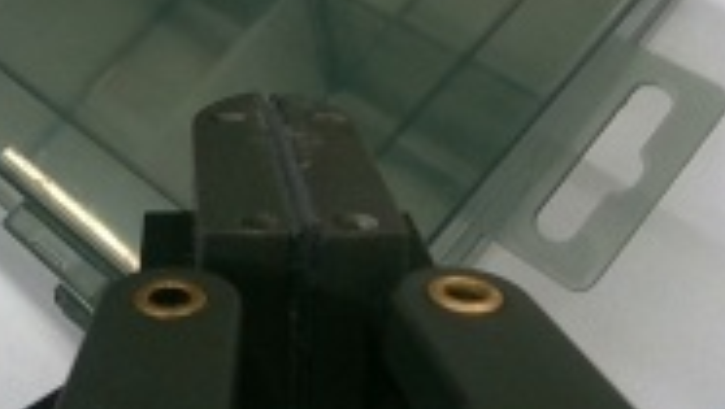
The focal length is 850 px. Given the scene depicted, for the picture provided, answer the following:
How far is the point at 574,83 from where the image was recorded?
140mm

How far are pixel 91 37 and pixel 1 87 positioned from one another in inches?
0.99

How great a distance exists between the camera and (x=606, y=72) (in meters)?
0.144

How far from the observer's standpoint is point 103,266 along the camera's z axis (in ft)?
0.393

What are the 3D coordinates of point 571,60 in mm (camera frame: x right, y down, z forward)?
(32, -23, 141)

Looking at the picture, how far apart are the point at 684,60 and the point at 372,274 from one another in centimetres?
12.7

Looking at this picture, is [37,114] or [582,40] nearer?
[582,40]

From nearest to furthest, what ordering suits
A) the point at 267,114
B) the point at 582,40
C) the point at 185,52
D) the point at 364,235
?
the point at 364,235 → the point at 267,114 → the point at 582,40 → the point at 185,52

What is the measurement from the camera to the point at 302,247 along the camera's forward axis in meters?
0.083

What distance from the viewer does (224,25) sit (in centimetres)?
19.6

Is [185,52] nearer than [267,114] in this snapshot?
No

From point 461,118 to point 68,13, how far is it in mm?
84

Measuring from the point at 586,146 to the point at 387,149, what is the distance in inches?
2.03

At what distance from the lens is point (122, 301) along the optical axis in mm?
74

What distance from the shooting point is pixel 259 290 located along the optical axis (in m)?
0.084

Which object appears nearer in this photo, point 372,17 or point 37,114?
point 372,17

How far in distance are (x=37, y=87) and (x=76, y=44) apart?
0.51 inches

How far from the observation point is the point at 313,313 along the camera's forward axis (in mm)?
85

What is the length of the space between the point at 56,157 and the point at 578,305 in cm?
11.4

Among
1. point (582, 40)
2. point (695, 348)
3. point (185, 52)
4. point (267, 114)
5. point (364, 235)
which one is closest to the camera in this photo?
point (364, 235)

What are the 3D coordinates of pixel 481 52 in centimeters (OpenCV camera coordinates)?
(1.9, -2.5, 14.4)

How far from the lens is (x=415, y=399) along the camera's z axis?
74 mm

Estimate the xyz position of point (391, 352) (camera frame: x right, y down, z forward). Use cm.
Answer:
(0.2, 1.3, 7.9)
